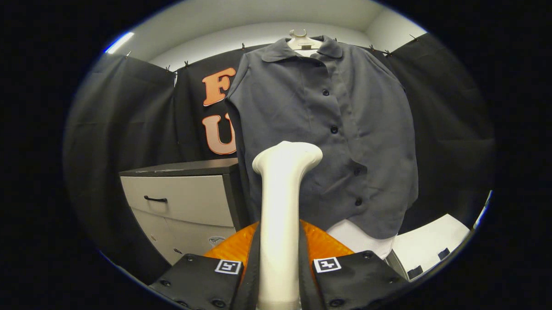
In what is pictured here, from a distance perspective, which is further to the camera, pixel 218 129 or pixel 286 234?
pixel 218 129

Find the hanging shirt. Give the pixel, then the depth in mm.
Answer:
(338, 136), 294 mm

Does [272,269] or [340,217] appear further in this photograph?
[340,217]

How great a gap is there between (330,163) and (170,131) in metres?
1.196

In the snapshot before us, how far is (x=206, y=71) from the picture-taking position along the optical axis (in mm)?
998

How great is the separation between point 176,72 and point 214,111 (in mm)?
770

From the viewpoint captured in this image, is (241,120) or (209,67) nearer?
(241,120)

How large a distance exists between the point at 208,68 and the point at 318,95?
1210mm

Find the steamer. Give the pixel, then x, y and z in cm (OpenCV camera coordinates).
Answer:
[280,218], at (0.4, 5.8, 10.9)

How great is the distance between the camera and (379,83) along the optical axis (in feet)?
0.917

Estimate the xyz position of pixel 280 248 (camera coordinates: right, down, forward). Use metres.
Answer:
(0.003, 0.075, 0.086)

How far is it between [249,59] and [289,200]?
45.1cm

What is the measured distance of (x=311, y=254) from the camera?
0.075 m

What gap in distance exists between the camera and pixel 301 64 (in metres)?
0.312

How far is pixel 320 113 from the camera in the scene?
304 mm

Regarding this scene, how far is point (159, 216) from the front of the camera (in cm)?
38.7

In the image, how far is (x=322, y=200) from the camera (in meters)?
0.295

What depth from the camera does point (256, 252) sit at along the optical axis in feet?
0.263

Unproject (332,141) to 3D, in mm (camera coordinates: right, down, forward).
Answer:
(119, -34, 297)
